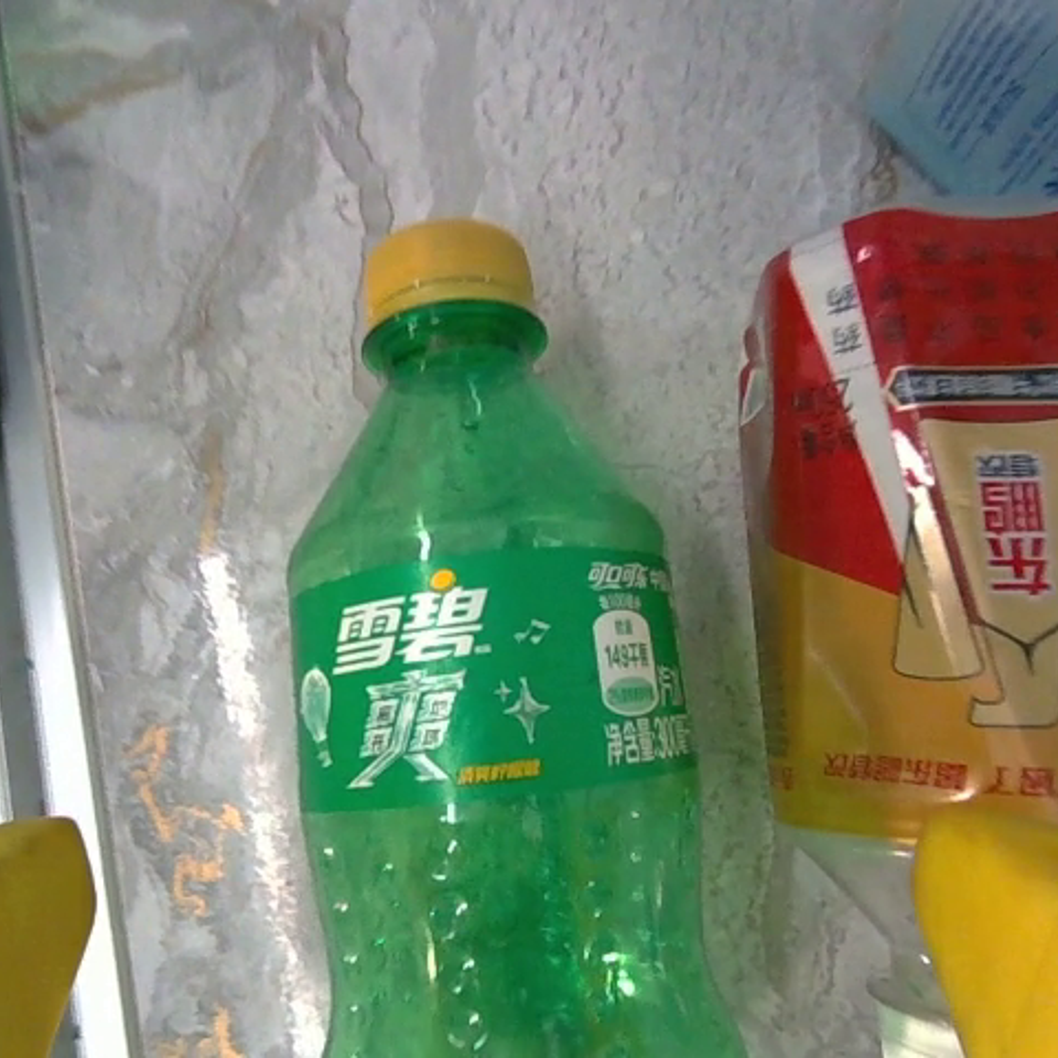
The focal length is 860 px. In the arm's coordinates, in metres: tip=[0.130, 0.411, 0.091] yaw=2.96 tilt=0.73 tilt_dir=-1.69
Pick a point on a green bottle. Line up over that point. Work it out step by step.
Green bottle: at (499, 765)
Going straight down, the gripper lands at: (510, 847)
Gap right in the picture ≈ -0.001 m
Gap up in the picture ≈ 0.010 m
Picture right, in the arm's axes = (cos(yaw), sin(yaw)) = (cos(2.96), sin(2.96)) = (-0.984, 0.181)
Picture up, in the arm's axes = (-sin(yaw), cos(yaw)) = (-0.181, -0.984)
Move = gap right * picture right + gap up * picture up = -0.001 * (-0.984, 0.181) + 0.010 * (-0.181, -0.984) = (-0.001, -0.010) m
Target = tip + move = (0.130, 0.411) + (-0.001, -0.010) = (0.129, 0.401) m
Distance to move = sqrt((-0.001)^2 + (-0.010)^2) = 0.010 m
Lined up before the move (within 0.02 m)? 0.010 < 0.02, so yes
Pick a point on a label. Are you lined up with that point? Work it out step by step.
Label: at (499, 673)
Going straight down, the gripper lands at: (510, 847)
Gap right in the picture ≈ -0.001 m
Gap up in the picture ≈ 0.021 m
Picture right, in the arm's axes = (cos(yaw), sin(yaw)) = (cos(2.96), sin(2.96)) = (-0.984, 0.181)
Picture up, in the arm's axes = (-sin(yaw), cos(yaw)) = (-0.181, -0.984)
Move = gap right * picture right + gap up * picture up = -0.001 * (-0.984, 0.181) + 0.021 * (-0.181, -0.984) = (-0.003, -0.021) m
Target = tip + move = (0.130, 0.411) + (-0.003, -0.021) = (0.127, 0.390) m
Distance to move = sqrt((-0.003)^2 + (-0.021)^2) = 0.021 m
Lined up (within 0.02 m)? 0.021 >= 0.02, so no
